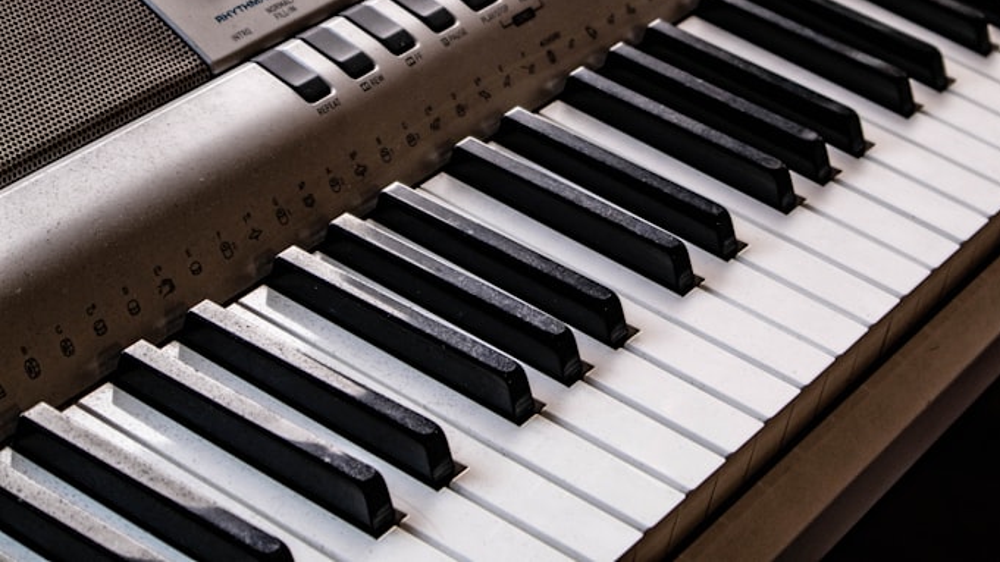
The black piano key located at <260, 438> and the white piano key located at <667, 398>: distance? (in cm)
9.8 centimetres

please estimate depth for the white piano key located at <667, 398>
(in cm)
63.6 centimetres

